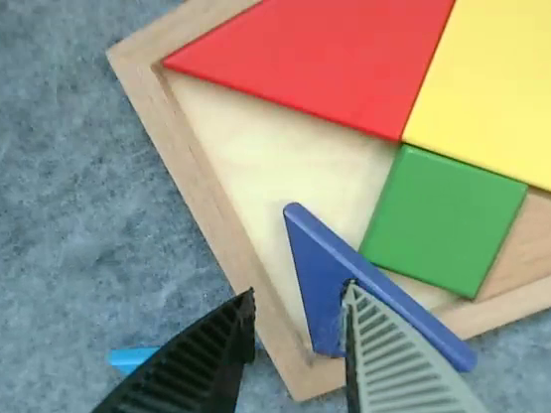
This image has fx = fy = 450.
After a quarter turn counterclockwise, is the dark blue triangle near (319, 263) above or below the yellow triangle near (507, 80)?

Below.

If the box drawn around the yellow triangle near (507, 80) is expanded until it covers the red triangle near (329, 50) too, which vertical edge of the box stays where it was, the left or right one?

Right.

To shift a digital zoom from framing the green square near (443, 218) to framing the red triangle near (329, 50), which horizontal direction must the view pan in the image, left or right?

Left.

Would shoving the square wooden tray near (166, 129) rightward bring it closer to the middle of the picture?

Yes.

